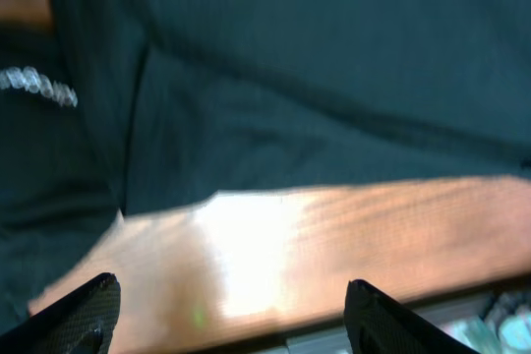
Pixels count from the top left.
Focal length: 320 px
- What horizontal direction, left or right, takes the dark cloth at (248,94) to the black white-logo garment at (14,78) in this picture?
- left
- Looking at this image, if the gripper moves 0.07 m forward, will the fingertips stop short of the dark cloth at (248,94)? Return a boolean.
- true
